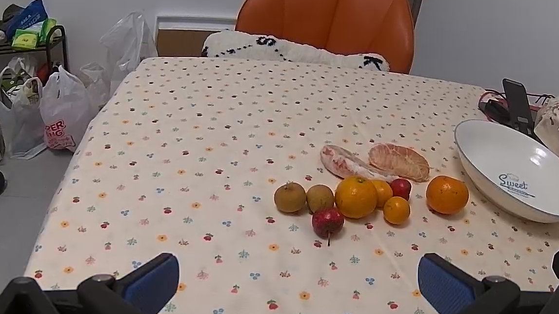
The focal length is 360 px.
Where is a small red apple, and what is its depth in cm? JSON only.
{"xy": [327, 221], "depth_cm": 29.0}
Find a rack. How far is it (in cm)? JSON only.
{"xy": [15, 49], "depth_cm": 126.0}
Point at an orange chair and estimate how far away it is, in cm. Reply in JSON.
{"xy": [329, 18], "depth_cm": 93.4}
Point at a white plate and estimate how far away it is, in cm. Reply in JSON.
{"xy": [489, 164], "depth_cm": 44.0}
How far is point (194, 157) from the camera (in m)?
0.36
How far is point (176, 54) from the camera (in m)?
1.63
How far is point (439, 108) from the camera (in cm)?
57.6
